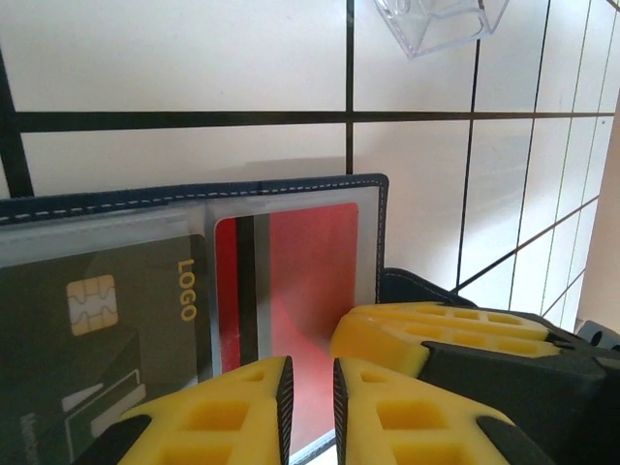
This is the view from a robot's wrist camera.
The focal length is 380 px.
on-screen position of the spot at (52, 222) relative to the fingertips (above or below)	above
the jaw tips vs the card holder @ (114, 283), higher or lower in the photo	lower
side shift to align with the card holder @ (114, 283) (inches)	1.6 left
